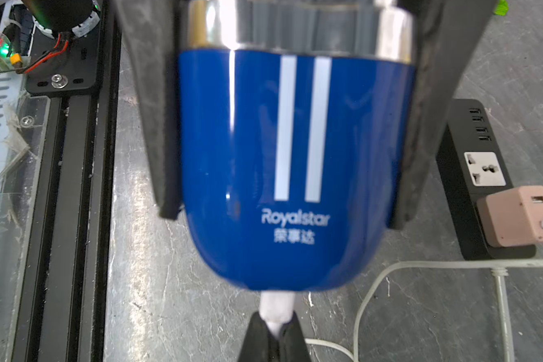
- what correction lines the end effector up with the Royalstar electric shaver seen at (296, 135)? horizontal and vertical
No need to be exact. Don't use digits.
- right by zero centimetres / up by seven centimetres
- Tell me how far into the scene the Royalstar electric shaver seen at (296, 135) sits, measured from the camera. No need to be exact. Don't use digits.
- five centimetres
